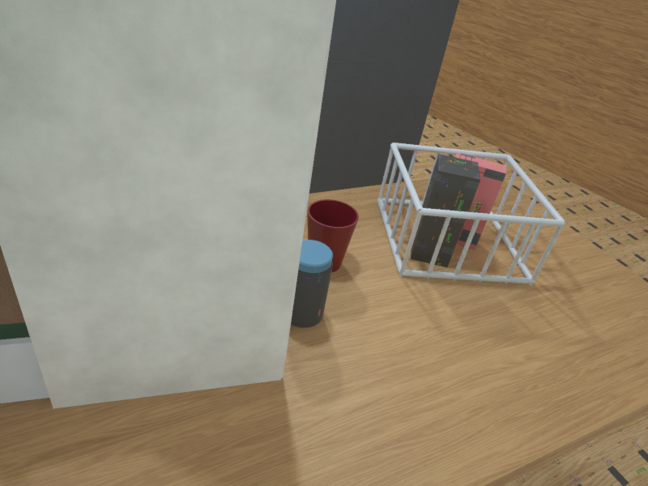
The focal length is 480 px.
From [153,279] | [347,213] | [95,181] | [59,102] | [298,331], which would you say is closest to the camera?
[59,102]

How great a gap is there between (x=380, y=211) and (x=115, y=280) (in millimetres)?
639

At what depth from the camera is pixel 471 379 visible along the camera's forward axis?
685mm

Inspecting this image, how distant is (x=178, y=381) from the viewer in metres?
0.588

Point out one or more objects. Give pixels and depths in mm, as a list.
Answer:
- box (449,195): 809 mm
- cup (329,234): 769 mm
- jar (312,283): 661 mm

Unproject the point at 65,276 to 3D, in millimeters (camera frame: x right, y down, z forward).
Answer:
(-247, 32, 456)

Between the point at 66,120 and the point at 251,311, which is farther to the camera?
the point at 251,311

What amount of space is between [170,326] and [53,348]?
12.1 centimetres

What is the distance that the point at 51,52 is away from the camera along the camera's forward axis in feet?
1.116

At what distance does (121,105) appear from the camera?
374 millimetres

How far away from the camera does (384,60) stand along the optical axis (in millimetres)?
1292

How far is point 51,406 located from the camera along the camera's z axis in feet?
1.847

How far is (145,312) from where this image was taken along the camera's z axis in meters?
0.508

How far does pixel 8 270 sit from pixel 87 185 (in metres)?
0.129

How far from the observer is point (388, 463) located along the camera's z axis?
1.851 ft

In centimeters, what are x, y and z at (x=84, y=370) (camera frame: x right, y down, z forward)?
(-26.9, 14.3, 53.7)

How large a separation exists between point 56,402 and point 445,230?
602mm

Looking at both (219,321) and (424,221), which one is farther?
(424,221)
